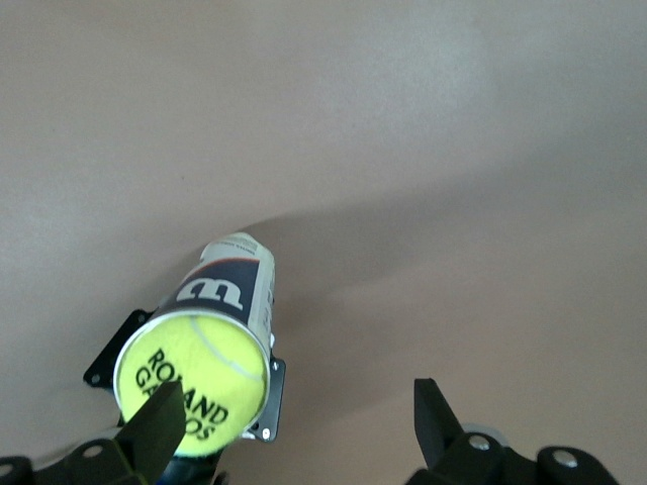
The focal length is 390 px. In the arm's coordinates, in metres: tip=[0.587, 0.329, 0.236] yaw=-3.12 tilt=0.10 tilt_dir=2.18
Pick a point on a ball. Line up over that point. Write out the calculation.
Ball: pixel (192, 379)
Where the gripper would land: (299, 258)
Error right in the picture ≈ -0.051 m
Error up in the picture ≈ -0.007 m
Picture right, in the arm's axes = (cos(yaw), sin(yaw)) = (cos(-3.12), sin(-3.12)) = (-1.000, -0.022)
Picture up, in the arm's axes = (-sin(yaw), cos(yaw)) = (0.022, -1.000)
Move = error right × picture right + error up × picture up = -0.051 × (-1.000, -0.022) + (-0.007) × (0.022, -1.000) = (0.051, 0.008) m
Goal = tip + move = (0.587, 0.329) + (0.051, 0.008) = (0.638, 0.337) m
Distance to move = √(0.051² + 0.008²) = 0.052 m
Lined up before moving (within 0.02 m)? 0.052 ≥ 0.02, so no
